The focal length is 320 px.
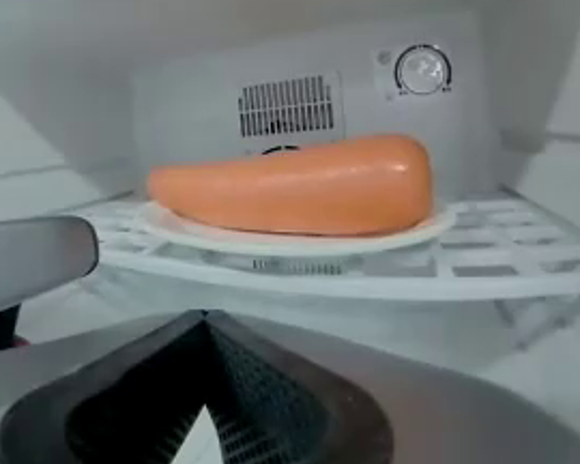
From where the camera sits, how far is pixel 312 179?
0.509ft

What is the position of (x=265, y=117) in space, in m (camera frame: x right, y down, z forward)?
(-0.020, -0.104, 0.284)

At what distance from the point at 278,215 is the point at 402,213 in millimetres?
59

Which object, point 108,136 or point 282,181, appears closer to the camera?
point 282,181

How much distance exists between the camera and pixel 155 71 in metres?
0.289

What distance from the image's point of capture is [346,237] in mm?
163

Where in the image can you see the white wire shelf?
[527, 254]

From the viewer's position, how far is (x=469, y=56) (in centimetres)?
22.5

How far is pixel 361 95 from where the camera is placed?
0.849ft

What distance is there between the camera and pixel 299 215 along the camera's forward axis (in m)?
0.163

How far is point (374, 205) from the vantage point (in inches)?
5.95

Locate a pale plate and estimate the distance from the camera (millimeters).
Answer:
(306, 243), 161 millimeters

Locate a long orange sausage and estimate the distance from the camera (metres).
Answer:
(291, 185), 0.159 metres

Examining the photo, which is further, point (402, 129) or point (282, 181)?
point (402, 129)

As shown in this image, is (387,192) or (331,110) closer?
(387,192)

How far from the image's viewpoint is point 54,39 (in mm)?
163

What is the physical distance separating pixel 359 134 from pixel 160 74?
21.0cm

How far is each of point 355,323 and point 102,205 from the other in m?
0.266

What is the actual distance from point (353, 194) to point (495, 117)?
166mm

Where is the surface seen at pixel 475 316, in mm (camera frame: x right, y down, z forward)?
(166, 79, 290)
